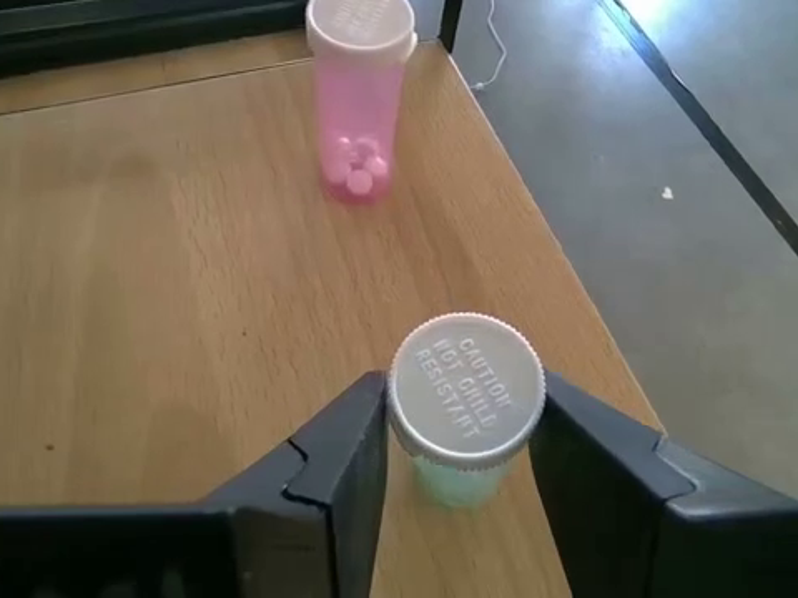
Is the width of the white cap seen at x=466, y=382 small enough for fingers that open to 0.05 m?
yes

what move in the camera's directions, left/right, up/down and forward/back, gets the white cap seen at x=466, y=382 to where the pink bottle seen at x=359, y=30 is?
0.021 m to the left, 0.077 m up, 0.036 m forward

